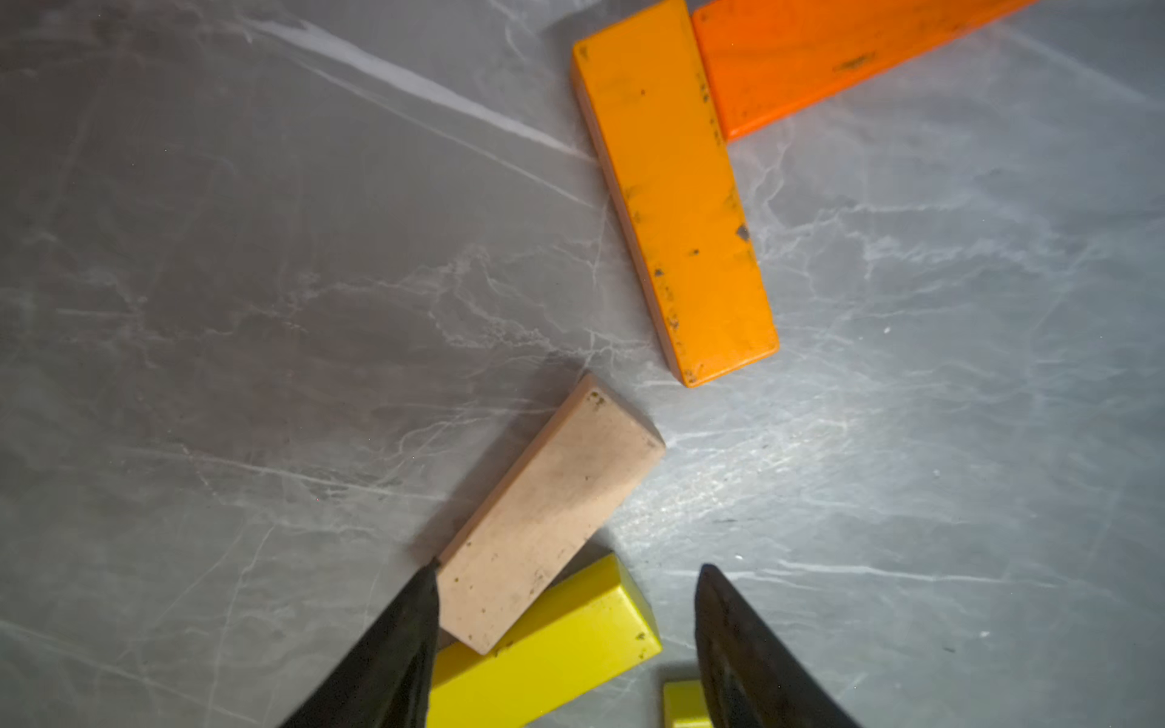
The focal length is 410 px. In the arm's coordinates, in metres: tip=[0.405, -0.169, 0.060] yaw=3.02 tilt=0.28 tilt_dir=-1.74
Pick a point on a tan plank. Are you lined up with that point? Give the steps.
Tan plank: at (596, 448)
Spot straight below the gripper: (568, 519)
Error right in the picture ~ 0.008 m
Error up in the picture ~ 0.021 m
Picture right, in the arm's axes = (cos(yaw), sin(yaw)) = (cos(3.02), sin(3.02)) = (-0.993, 0.121)
Picture up, in the arm's axes = (-sin(yaw), cos(yaw)) = (-0.121, -0.993)
Move = error right * picture right + error up * picture up = 0.008 * (-0.993, 0.121) + 0.021 * (-0.121, -0.993) = (-0.010, -0.020) m
Target = tip + move = (0.405, -0.169) + (-0.010, -0.020) = (0.395, -0.189) m
Length of the move = sqrt((-0.010)**2 + (-0.020)**2) = 0.022 m
Lined up (within 0.02 m)? 0.022 >= 0.02, so no
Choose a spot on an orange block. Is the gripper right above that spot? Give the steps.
Orange block: at (786, 51)
Spot straight below the gripper: (568, 519)
Error right in the picture ~ 0.054 m
Error up in the picture ~ 0.117 m
Picture right, in the arm's axes = (cos(yaw), sin(yaw)) = (cos(3.02), sin(3.02)) = (-0.993, 0.121)
Picture up, in the arm's axes = (-sin(yaw), cos(yaw)) = (-0.121, -0.993)
Move = error right * picture right + error up * picture up = 0.054 * (-0.993, 0.121) + 0.117 * (-0.121, -0.993) = (-0.068, -0.110) m
Target = tip + move = (0.405, -0.169) + (-0.068, -0.110) = (0.337, -0.279) m
Length of the move = sqrt((-0.068)**2 + (-0.110)**2) = 0.129 m
Lined up (within 0.02 m)? 0.129 >= 0.02, so no
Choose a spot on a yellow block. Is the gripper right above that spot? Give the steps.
Yellow block: at (641, 84)
Spot straight below the gripper: (568, 519)
Error right in the picture ~ 0.019 m
Error up in the picture ~ 0.110 m
Picture right, in the arm's axes = (cos(yaw), sin(yaw)) = (cos(3.02), sin(3.02)) = (-0.993, 0.121)
Picture up, in the arm's axes = (-sin(yaw), cos(yaw)) = (-0.121, -0.993)
Move = error right * picture right + error up * picture up = 0.019 * (-0.993, 0.121) + 0.110 * (-0.121, -0.993) = (-0.032, -0.107) m
Target = tip + move = (0.405, -0.169) + (-0.032, -0.107) = (0.373, -0.276) m
Length of the move = sqrt((-0.032)**2 + (-0.107)**2) = 0.112 m
Lined up (within 0.02 m)? 0.112 >= 0.02, so no
